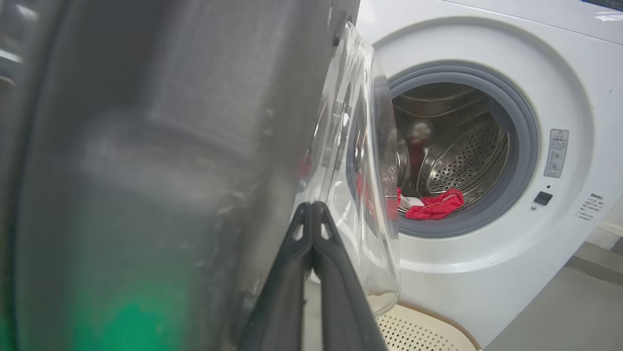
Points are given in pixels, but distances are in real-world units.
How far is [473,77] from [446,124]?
0.293 metres

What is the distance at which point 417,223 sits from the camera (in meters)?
0.505

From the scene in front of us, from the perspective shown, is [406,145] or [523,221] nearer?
[523,221]

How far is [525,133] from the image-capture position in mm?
367

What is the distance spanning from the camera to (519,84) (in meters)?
0.349

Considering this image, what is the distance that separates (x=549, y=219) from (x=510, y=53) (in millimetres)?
292

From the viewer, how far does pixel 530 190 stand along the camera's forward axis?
0.396m

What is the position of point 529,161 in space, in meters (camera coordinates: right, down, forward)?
(0.368, -0.016, 0.381)

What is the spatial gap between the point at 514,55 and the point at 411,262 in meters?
0.429

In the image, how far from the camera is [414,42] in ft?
1.186

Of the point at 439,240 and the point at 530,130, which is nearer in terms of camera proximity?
the point at 530,130

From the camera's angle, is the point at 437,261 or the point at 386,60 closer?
the point at 386,60

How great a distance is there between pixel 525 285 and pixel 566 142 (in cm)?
27.9

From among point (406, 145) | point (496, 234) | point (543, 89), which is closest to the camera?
point (543, 89)

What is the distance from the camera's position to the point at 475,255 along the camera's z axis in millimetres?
467

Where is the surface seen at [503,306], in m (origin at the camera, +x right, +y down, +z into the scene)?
(0.398, 0.279, 0.465)

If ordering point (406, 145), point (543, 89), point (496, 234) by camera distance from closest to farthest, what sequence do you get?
point (543, 89), point (496, 234), point (406, 145)

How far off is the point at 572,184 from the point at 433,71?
11.60 inches

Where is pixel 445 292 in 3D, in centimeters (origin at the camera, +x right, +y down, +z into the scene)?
(29.5, 26.5, 50.3)

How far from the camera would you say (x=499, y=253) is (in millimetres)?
444

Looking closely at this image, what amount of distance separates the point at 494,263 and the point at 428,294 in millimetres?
155

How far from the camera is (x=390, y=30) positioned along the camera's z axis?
1.141 feet

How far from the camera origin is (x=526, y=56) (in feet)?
1.084
